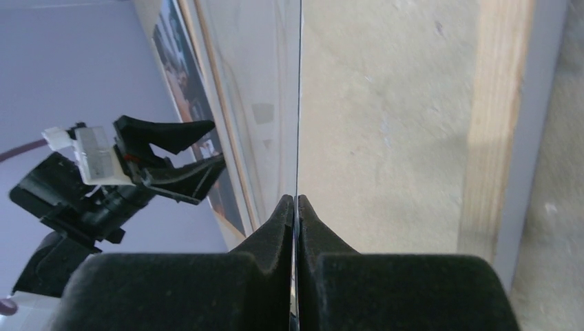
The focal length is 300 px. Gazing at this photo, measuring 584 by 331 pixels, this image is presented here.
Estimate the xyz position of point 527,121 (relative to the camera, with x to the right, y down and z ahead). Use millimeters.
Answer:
(82, -17, 106)

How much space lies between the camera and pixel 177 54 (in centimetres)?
49.1

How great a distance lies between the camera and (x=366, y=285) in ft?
0.10

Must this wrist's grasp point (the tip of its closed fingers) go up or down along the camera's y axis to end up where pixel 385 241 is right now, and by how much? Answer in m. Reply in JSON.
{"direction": "down", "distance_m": 0.032}

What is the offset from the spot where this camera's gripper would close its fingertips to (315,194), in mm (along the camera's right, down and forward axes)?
(17, 6, 111)

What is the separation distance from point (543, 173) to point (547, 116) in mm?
21

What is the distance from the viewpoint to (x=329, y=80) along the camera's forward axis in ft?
0.63

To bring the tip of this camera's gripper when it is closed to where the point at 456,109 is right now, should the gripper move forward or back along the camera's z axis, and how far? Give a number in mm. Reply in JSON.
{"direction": "back", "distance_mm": 23}

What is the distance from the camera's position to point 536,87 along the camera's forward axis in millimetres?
100

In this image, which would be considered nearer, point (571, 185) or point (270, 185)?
point (571, 185)

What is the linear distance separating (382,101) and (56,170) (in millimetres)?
376

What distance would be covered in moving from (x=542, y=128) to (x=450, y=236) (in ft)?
0.23

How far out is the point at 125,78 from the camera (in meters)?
0.74

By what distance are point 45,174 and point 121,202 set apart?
0.275 feet

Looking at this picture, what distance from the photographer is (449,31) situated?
0.388ft

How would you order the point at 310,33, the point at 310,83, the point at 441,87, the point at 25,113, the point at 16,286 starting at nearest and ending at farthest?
the point at 441,87
the point at 310,33
the point at 310,83
the point at 16,286
the point at 25,113

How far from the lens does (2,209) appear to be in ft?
2.04

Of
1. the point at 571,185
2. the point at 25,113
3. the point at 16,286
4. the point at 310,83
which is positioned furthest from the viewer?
the point at 25,113

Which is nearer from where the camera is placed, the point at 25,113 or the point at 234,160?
the point at 234,160

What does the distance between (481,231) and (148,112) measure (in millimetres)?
792

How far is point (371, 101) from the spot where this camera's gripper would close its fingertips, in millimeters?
71

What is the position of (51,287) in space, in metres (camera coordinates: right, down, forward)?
(-0.296, 0.141, 0.355)

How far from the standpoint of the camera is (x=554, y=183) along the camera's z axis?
0.346ft

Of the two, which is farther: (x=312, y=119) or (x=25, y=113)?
(x=25, y=113)

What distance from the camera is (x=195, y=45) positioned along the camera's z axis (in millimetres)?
393

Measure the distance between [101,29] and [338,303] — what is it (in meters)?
0.92

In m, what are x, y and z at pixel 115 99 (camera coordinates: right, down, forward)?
(-0.446, -0.173, 0.725)
